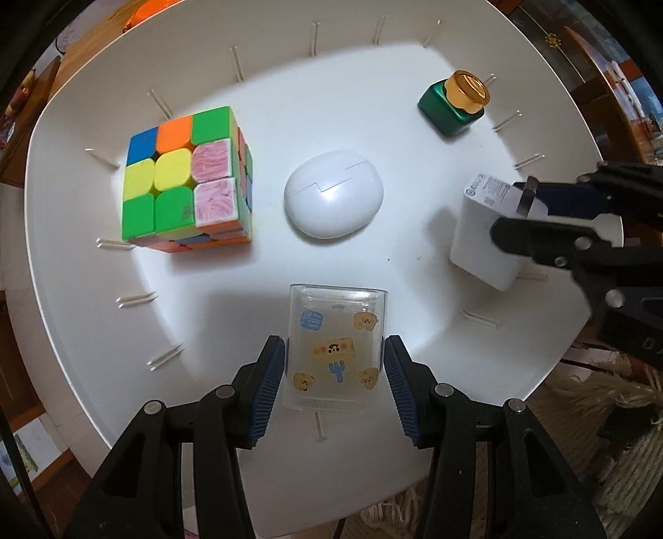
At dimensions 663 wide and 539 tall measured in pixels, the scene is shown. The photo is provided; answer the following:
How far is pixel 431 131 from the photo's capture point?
0.153 meters

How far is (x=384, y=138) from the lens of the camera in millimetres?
149

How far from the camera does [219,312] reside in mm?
139

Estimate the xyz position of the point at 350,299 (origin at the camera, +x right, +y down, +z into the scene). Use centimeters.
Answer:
(0.8, 1.0, 11.9)

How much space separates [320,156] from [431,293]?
10.7 cm

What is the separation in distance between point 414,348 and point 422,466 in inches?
3.49

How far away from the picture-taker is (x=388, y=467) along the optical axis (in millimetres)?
79

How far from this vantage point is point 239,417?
68mm

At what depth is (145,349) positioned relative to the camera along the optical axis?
0.105 m

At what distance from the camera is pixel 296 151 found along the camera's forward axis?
143 mm

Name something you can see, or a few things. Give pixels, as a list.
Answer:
- clear printed box [336,348]
- white bin [62,232]

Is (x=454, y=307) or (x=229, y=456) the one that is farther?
(x=454, y=307)

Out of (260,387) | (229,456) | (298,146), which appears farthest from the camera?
(298,146)

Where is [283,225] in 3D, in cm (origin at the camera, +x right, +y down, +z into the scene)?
(-2.9, -3.0, 14.3)

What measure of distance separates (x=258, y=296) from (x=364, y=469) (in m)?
0.107

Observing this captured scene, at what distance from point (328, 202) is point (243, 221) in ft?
0.145

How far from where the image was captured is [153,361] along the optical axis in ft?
0.351

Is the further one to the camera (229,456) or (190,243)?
(190,243)
